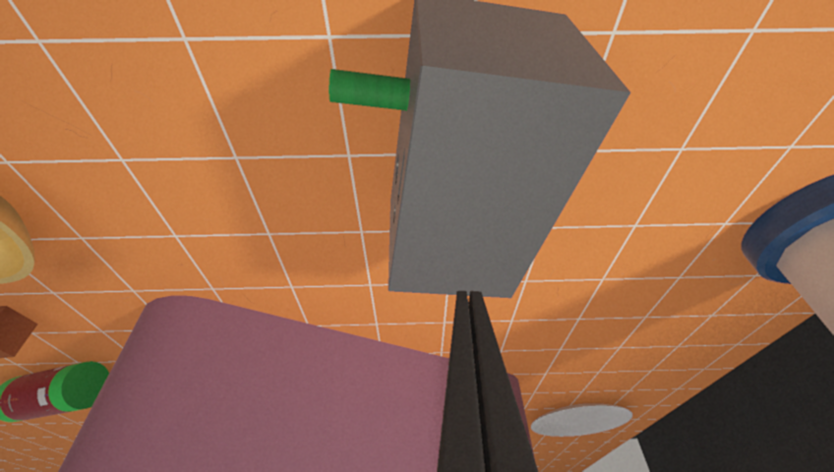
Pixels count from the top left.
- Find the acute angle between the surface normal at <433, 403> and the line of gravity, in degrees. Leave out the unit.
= 90
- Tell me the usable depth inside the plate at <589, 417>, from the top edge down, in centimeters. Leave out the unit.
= 1
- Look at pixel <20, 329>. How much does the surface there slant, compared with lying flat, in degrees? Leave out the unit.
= 90
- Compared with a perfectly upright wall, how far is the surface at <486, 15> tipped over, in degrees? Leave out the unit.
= 0
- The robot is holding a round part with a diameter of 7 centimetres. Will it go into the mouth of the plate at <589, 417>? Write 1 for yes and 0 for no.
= 1
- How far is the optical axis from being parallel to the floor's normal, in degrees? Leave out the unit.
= 48
